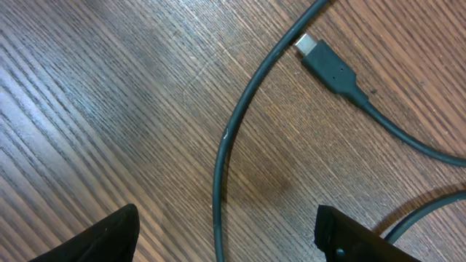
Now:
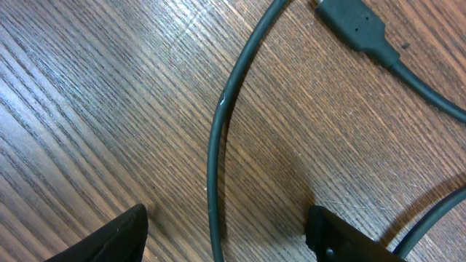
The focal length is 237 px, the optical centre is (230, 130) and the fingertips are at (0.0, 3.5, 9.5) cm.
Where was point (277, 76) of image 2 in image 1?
[270, 114]
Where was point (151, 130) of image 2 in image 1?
[166, 157]
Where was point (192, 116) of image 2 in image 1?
[200, 146]
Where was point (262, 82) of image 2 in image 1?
[258, 119]
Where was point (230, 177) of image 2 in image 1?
[231, 196]
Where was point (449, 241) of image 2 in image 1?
[414, 251]
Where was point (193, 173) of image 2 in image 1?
[200, 193]
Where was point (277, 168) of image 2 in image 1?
[270, 189]
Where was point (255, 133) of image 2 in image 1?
[252, 160]
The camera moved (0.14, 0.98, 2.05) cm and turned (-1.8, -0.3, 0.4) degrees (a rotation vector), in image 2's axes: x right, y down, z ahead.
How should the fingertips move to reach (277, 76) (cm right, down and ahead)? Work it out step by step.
In image 1: (270, 114)
Lens distortion: small
Corrected for the turn = (270, 114) rotated by (1.8, 0.3, -0.4) degrees = (271, 106)
Shift in y = 106 − 76 = 30 px
Pixels from centre = 106 − 130 = -24 px
Depth = (focal length × move down − pixels from centre × move ahead) / shift = (237 × 0.98 − (-24) × 2.05) / 30 = (232.26 − (-49.2)) / 30 = 281.46 / 30 = 9.4 cm
Right of the camera = (x − centre x) × depth / focal length = (277 − 230) × 9.4 / 237 = 1.9 cm
Down from the camera = (y − centre y) × depth / focal length = (76 − 130) × 9.4 / 237 = -2.1 cm
Offset = (right, down, depth) − fingertips = (1.9, -2.1, 9.4) − (0.0, 3.5, 9.5) = (1.9, -5.6, -0.1) cm
Between the fingers? no
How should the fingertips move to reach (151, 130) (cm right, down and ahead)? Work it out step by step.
In image 1: (166, 157)
Lens distortion: small
Corrected for the turn = (166, 157) rotated by (1.8, 0.3, -0.4) degrees = (168, 150)
Shift in y = 150 − 130 = 20 px
Pixels from centre = 150 − 130 = 20 px
Depth = (focal length × move down − pixels from centre × move ahead) / shift = (237 × 0.98 − 20 × 2.05) / 20 = (232.26 − 41) / 20 = 191.26 / 20 = 9.6 cm
Right of the camera = (x − centre x) × depth / focal length = (151 − 230) × 9.6 / 237 = -3.2 cm
Down from the camera = (y − centre y) × depth / focal length = (130 − 130) × 9.6 / 237 = 0.0 cm
Offset = (right, down, depth) − fingertips = (-3.2, 0.0, 9.6) − (0.0, 3.5, 9.5) = (-3.2, -3.5, 0.1) cm
Between the fingers? no
